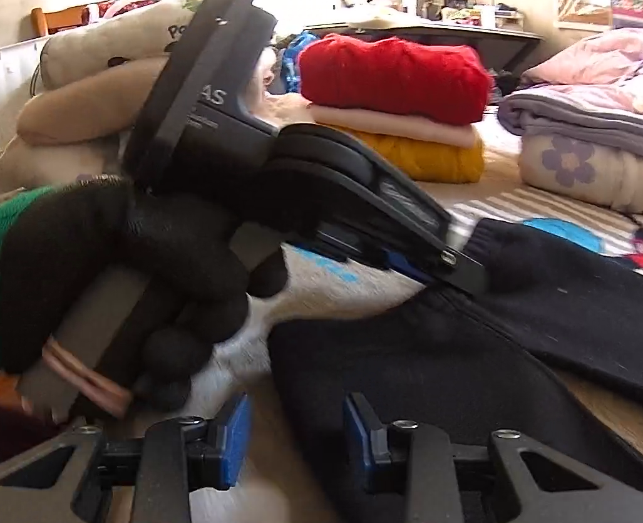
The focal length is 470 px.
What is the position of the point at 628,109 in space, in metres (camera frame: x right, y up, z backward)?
(0.919, 0.467, -1.128)

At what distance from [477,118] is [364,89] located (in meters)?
0.114

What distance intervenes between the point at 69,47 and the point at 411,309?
0.413 meters

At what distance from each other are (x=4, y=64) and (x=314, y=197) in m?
1.515

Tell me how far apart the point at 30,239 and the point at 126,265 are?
1.50 inches

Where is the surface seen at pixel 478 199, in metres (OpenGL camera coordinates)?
(0.150, 0.060, -0.429)

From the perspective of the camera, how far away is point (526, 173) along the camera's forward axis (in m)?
0.456

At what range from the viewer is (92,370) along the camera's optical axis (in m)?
0.158

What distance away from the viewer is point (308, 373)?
0.671ft

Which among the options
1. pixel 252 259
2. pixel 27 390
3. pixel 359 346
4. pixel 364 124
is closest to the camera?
pixel 27 390

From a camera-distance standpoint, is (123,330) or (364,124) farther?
(364,124)

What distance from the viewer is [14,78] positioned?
116.4cm

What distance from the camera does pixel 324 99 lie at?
1.500ft

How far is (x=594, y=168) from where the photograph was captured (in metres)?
0.409

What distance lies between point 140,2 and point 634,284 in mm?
1208

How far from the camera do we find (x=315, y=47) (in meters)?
0.447

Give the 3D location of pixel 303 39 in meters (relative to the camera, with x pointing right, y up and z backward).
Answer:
(-0.045, 0.653, -1.269)

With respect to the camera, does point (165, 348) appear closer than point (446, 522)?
No

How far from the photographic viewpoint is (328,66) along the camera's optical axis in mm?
437

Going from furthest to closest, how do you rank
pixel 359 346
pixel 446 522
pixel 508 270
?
pixel 508 270 > pixel 359 346 > pixel 446 522

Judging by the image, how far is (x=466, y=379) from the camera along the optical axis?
0.659 ft

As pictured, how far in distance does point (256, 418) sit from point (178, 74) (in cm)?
14.5

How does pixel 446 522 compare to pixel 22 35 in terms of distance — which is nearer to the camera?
pixel 446 522
